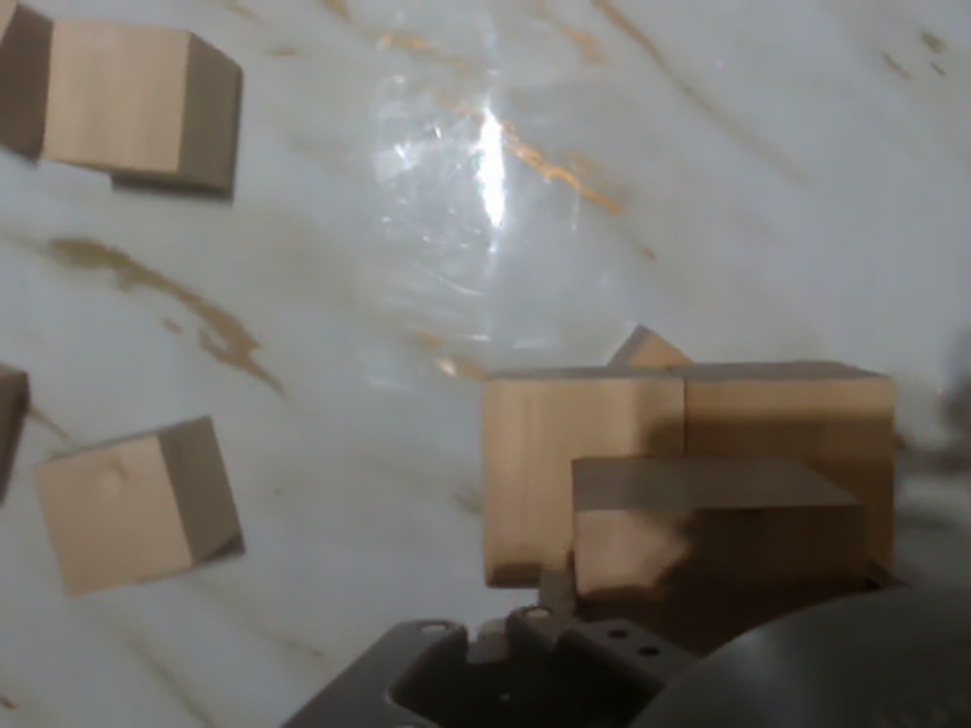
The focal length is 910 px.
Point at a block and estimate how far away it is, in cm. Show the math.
Location: (136, 496)
Endpoints: (120, 442), (156, 574)
Apparent size = sqrt((156 - 120)**2 + (574 - 442)**2) = 137 px
Actual size ~ 5.0 cm
Distance from the camera = focal length * actual size / apparent size = 910 * 5.0 / 137 = 33.2 cm
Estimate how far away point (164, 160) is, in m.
0.322
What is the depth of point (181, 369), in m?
0.377
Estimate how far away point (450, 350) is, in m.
0.375
